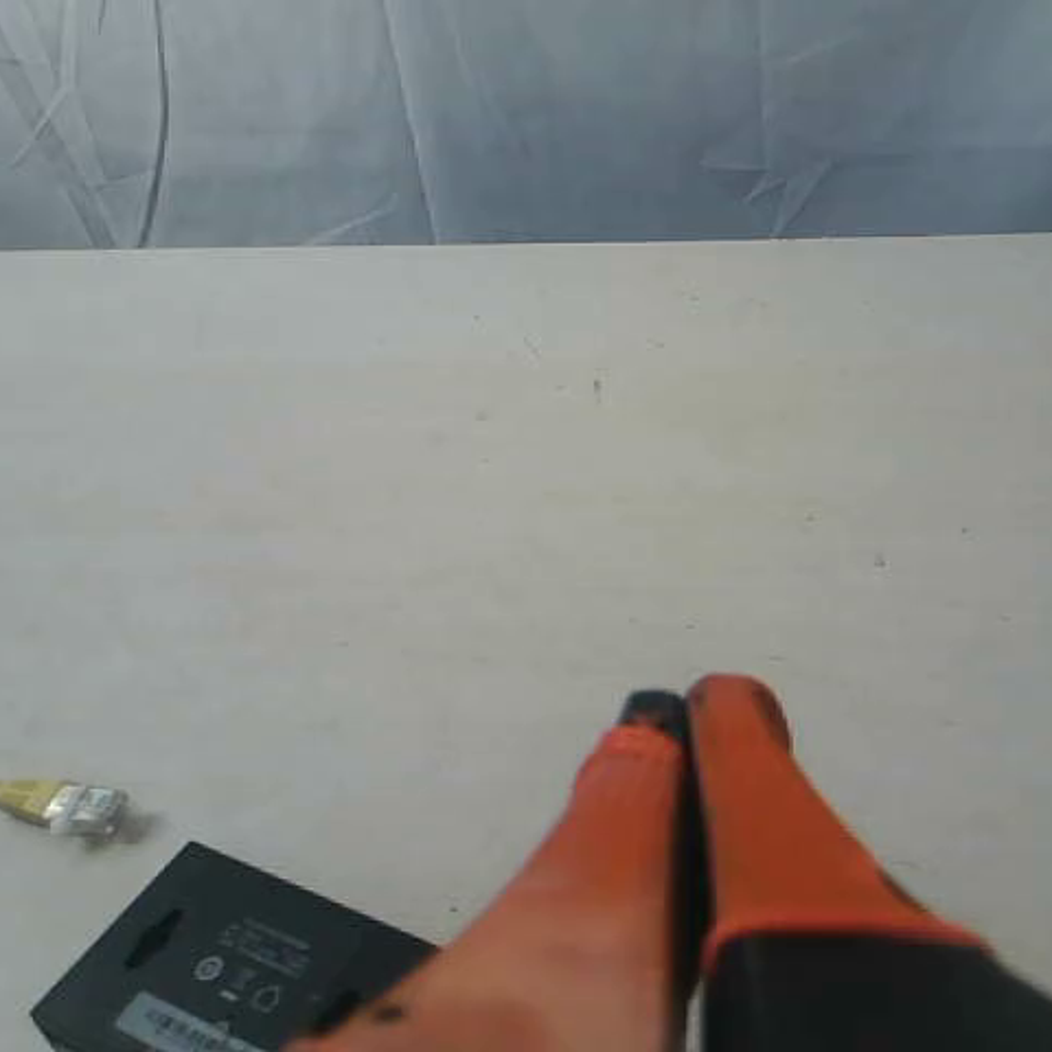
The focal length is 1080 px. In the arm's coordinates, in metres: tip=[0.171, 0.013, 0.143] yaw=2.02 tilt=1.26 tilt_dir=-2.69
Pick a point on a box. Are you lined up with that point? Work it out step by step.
Box: at (211, 965)
Spot straight below the gripper: below the picture
Offset right in the picture ≈ -0.115 m
Offset up in the picture ≈ 0.065 m
Picture right, in the arm's axes = (cos(yaw), sin(yaw)) = (cos(2.02), sin(2.02)) = (-0.434, 0.901)
Picture up, in the arm's axes = (-sin(yaw), cos(yaw)) = (-0.901, -0.434)
Move = offset right × picture right + offset up × picture up = -0.115 × (-0.434, 0.901) + 0.065 × (-0.901, -0.434) = (-0.009, -0.132) m
Goal = tip + move = (0.171, 0.013) + (-0.009, -0.132) = (0.162, -0.119) m
Length of the move = √((-0.009)² + (-0.132)²) = 0.132 m
Lined up (within 0.02 m)? 0.132 ≥ 0.02, so no
